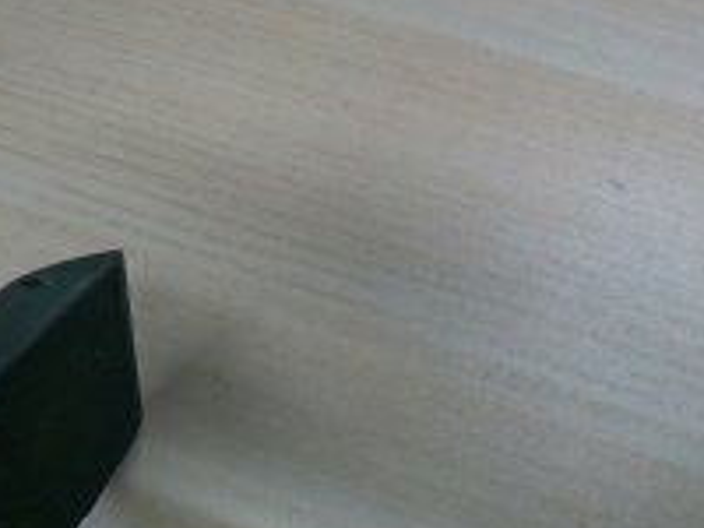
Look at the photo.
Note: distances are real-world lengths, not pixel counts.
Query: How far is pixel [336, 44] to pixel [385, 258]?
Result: Roughly 4.1 centimeters.
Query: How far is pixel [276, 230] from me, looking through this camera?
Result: Roughly 11.3 centimeters.
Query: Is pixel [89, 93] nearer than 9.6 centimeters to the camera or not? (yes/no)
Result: No.
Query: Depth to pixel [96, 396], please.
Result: Roughly 8.1 centimeters.
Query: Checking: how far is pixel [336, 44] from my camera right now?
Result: Roughly 12.7 centimeters.
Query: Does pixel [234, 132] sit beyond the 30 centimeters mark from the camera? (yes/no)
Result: No.
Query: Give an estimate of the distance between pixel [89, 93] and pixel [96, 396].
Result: Roughly 6.3 centimeters.
